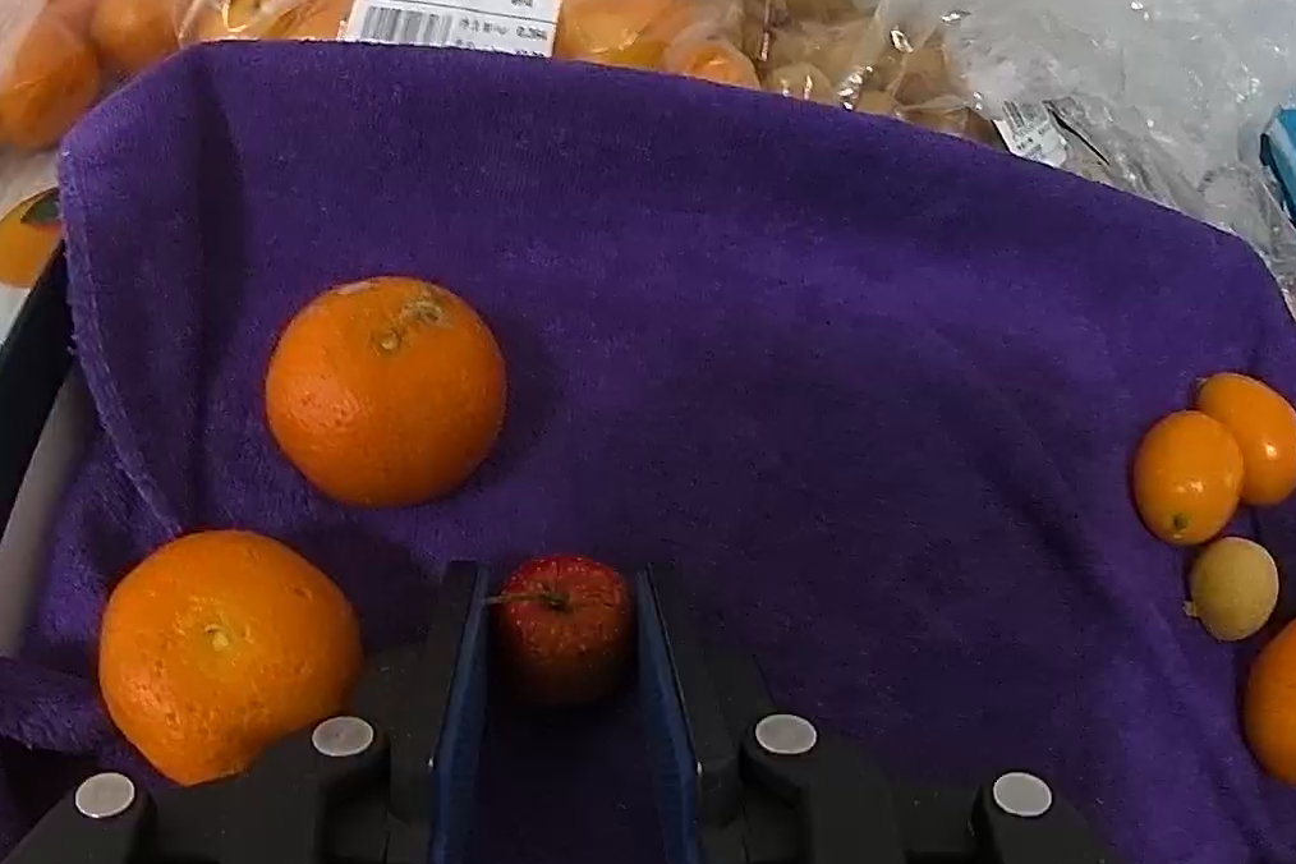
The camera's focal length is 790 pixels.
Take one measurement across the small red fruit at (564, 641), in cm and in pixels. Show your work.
Real span ≈ 2.3 cm
Opposite edges: (564, 556), (564, 706)
Span in pixels = 706 − 556 = 150 px
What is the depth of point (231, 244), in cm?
16.0
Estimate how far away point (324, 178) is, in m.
0.170
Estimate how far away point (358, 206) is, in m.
0.172
